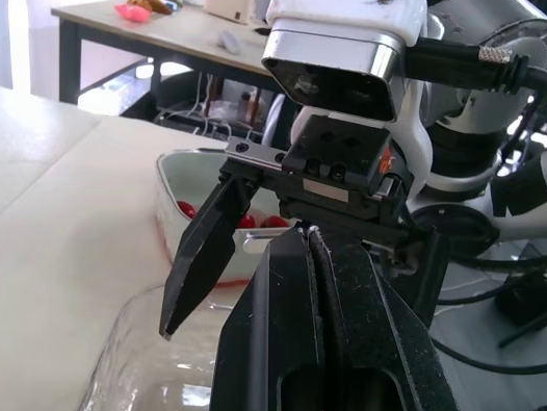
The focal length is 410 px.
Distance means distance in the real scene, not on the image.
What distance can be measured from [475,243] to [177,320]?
0.209 m

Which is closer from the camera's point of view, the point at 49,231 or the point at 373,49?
the point at 373,49

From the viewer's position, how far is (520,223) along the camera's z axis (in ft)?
0.894

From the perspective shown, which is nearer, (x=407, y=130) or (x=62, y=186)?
(x=407, y=130)

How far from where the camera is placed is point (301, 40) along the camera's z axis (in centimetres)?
11.8

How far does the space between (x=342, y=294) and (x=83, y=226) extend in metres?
0.397

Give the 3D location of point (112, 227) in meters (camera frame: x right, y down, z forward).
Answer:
(-0.165, 0.022, 0.416)

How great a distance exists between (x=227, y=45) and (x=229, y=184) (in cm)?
110.0

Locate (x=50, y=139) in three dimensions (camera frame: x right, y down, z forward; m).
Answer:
(-0.297, -0.087, 0.538)

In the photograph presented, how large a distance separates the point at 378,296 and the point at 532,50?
0.656 ft

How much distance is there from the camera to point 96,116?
24.92 inches

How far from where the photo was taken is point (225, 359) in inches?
2.37

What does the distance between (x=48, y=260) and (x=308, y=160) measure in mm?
300

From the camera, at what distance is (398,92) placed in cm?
12.6

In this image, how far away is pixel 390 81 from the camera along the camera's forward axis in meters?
0.116

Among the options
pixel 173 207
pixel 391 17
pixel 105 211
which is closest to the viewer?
pixel 391 17

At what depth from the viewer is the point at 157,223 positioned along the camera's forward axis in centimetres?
43.6

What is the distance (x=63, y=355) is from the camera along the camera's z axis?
28.0 centimetres

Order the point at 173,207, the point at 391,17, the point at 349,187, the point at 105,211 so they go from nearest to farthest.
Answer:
the point at 391,17
the point at 349,187
the point at 173,207
the point at 105,211

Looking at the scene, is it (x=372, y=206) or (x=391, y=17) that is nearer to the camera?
(x=391, y=17)

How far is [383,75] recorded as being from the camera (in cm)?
11.3

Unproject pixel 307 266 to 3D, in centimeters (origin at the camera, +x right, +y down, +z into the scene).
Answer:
(0.6, 1.1, 7.4)
